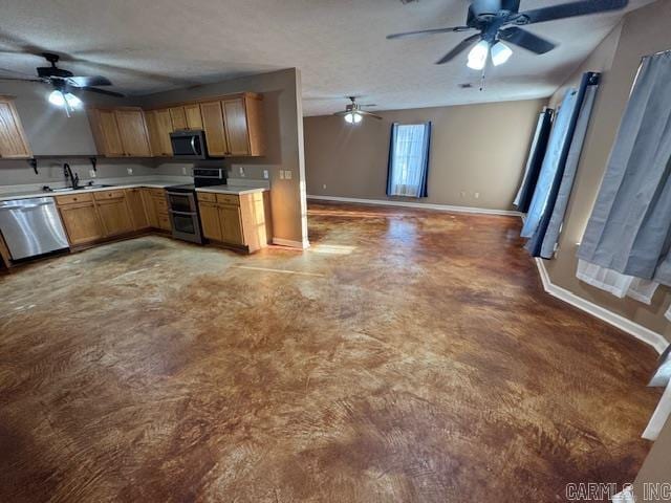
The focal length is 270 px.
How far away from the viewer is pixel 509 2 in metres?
1.63

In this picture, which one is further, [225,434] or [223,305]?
[223,305]

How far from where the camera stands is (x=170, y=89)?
15.6ft

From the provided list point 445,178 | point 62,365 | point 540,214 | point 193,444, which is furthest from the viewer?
point 445,178

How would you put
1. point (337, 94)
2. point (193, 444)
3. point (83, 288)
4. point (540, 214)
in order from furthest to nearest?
1. point (337, 94)
2. point (540, 214)
3. point (83, 288)
4. point (193, 444)

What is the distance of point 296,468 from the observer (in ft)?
4.45

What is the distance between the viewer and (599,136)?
2.54m

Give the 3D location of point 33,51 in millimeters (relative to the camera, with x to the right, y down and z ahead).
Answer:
(-3168, -2092, 2861)

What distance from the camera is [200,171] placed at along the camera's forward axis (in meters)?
4.77

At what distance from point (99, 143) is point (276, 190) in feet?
11.1

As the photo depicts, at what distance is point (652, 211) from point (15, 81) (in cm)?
757

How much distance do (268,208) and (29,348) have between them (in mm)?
3064

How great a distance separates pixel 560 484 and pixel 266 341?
6.38 ft

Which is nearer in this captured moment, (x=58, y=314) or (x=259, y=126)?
(x=58, y=314)

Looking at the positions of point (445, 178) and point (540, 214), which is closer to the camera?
point (540, 214)

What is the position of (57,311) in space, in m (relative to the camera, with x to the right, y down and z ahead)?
(-2.79, 0.60, 2.74)

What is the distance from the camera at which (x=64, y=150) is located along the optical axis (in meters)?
4.54

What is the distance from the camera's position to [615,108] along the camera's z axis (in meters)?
2.38

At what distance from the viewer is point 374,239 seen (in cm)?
494

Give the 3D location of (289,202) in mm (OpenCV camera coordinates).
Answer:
(-721, -771, 4320)

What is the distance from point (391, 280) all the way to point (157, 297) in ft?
8.74

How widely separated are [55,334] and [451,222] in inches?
249

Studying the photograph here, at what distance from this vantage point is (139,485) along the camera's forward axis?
4.24 ft
